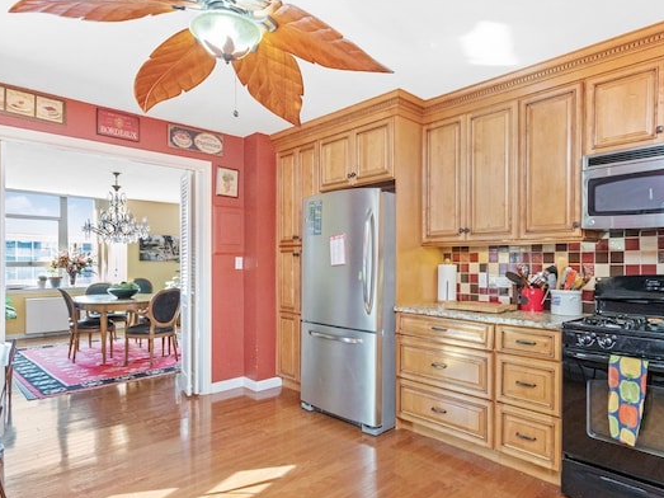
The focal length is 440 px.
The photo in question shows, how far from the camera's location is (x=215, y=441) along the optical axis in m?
2.86

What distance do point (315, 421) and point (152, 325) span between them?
259cm

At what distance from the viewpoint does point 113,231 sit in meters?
6.07

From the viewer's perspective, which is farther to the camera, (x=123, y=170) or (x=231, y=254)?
(x=123, y=170)

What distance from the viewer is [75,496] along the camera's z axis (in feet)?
7.31

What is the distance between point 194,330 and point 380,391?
1.80m

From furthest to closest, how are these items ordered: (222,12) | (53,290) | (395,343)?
(53,290) → (395,343) → (222,12)

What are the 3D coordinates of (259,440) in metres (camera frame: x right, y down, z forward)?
(-0.47, 1.25, 2.87)

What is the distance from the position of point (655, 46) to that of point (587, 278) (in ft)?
4.21

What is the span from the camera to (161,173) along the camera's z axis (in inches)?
216

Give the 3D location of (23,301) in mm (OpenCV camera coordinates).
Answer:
(-4552, 784, 6696)

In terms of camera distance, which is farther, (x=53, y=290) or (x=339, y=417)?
(x=53, y=290)

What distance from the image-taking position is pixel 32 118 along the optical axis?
3.06 metres

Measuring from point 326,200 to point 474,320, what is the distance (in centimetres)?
140

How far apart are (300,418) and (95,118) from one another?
2.68 m

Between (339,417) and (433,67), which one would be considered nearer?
(433,67)

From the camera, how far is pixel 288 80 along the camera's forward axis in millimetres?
1726

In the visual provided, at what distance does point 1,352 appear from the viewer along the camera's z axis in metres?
2.23

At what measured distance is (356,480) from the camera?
231 centimetres

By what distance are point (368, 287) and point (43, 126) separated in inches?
97.5

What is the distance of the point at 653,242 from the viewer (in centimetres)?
238

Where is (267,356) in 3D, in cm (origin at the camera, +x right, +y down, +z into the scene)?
(-59, 99, 406)

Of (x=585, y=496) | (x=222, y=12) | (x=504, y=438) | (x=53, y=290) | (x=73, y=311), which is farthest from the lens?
(x=53, y=290)
